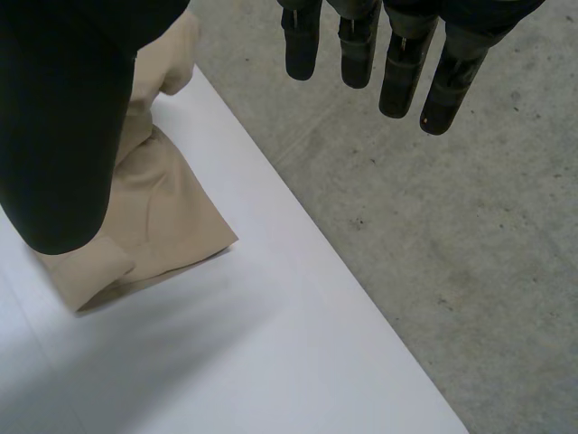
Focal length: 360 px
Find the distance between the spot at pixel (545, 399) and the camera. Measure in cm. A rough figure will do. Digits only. 58
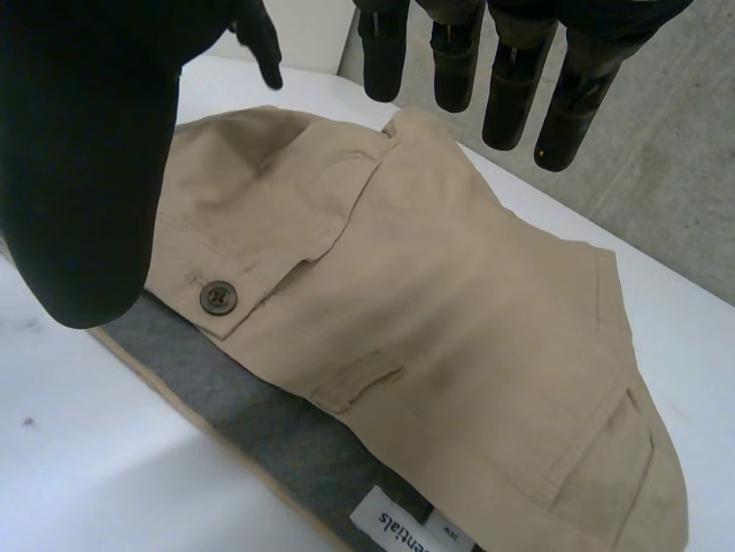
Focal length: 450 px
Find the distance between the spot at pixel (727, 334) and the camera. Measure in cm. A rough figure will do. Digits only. 51
